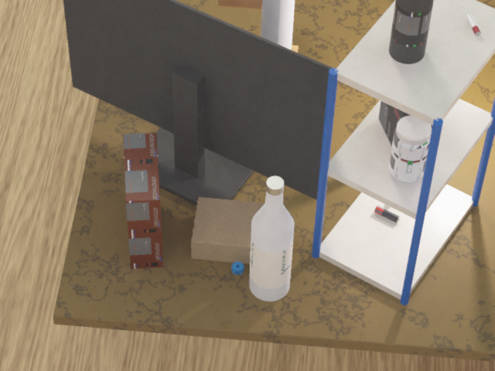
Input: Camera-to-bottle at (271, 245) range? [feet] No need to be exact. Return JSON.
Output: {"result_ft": 8}
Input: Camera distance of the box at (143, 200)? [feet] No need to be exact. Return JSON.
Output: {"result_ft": 8}
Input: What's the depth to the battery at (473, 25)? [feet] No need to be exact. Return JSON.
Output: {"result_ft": 8}
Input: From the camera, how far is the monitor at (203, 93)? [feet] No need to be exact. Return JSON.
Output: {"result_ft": 9}
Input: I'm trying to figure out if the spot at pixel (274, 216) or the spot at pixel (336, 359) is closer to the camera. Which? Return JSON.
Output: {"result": "spot at pixel (274, 216)"}
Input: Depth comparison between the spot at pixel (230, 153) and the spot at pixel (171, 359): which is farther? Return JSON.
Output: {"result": "spot at pixel (171, 359)"}
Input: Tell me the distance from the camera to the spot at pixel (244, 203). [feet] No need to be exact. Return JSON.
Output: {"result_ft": 9}
